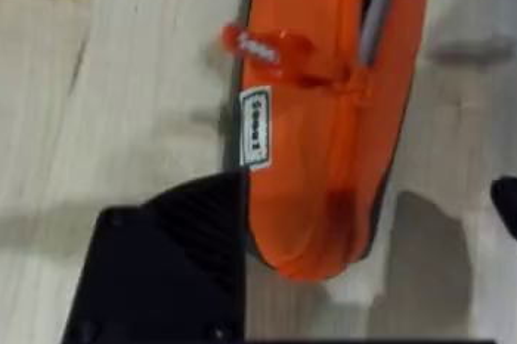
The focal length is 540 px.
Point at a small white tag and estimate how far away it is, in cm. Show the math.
Position in the image: (257, 96)
Edges: (255, 87), (255, 169)
Apparent size = 169 - 87 = 82 px
Real size ≈ 3.6 cm
Depth = focal length * real size / apparent size = 540 * 3.6 / 82 = 23.7 cm
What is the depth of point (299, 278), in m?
0.23
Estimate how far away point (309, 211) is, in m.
0.21
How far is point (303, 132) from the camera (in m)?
0.21
